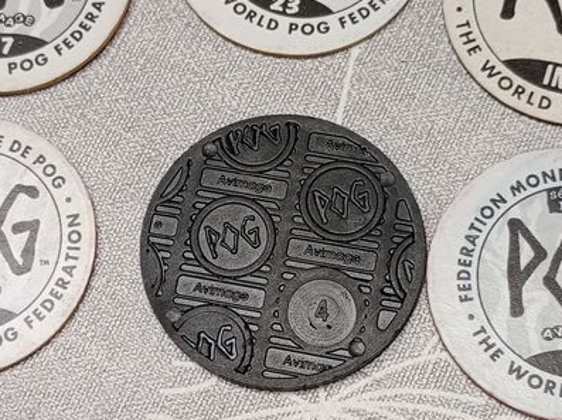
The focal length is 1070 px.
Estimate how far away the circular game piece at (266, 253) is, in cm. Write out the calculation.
Opposite edges: (139, 253), (427, 253)
True size ~ 4.2 cm
Apparent size = 427 - 139 = 288 px
Distance from the camera = focal length * true size / apparent size = 1070 * 4.2 / 288 = 15.6 cm
